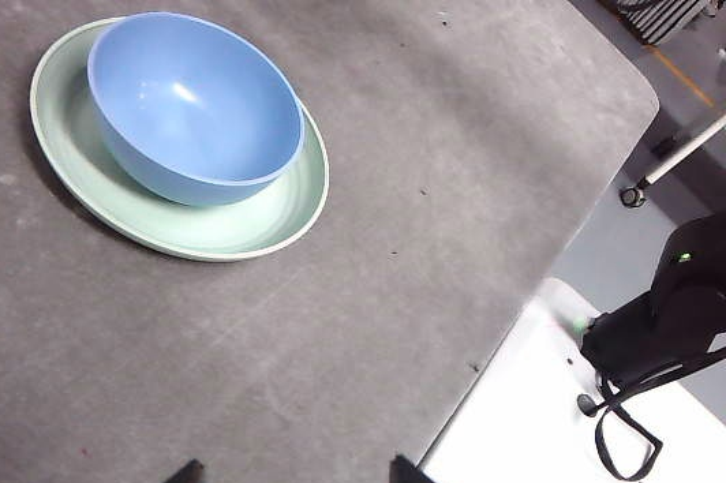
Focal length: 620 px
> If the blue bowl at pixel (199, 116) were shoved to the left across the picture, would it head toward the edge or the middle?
The edge.
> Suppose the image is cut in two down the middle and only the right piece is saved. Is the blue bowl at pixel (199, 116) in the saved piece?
No.
